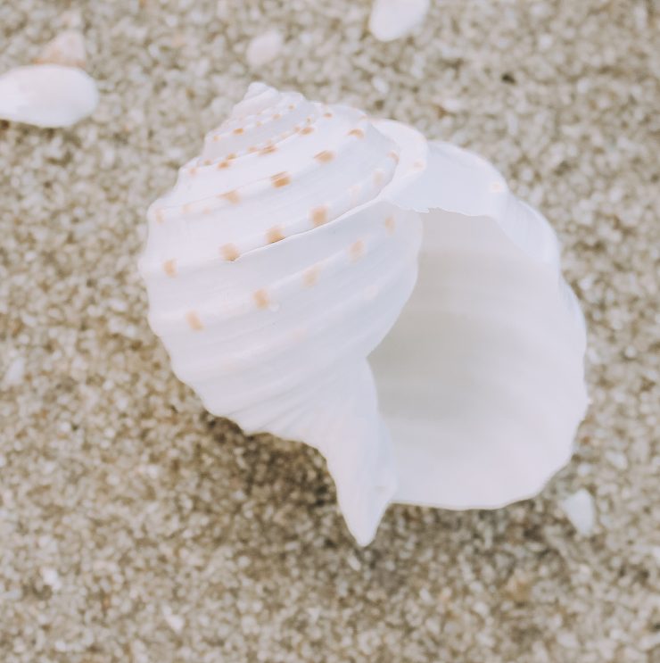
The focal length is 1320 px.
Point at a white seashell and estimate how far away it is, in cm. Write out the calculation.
Pixel: (347, 280)
Opposite edges: (186, 166), (565, 459)
Span in pixels = sqrt((565 - 186)^2 + (459 - 166)^2) = 479 px
Actual span: about 3.9 cm
Distance from the camera = focal length * actual span / span in pixels = 1320 * 3.9 / 479 = 10.7 cm
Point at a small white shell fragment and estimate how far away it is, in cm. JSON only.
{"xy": [64, 50], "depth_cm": 12.3}
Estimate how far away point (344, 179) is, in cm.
10.2
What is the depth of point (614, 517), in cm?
12.2
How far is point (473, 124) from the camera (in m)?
0.124
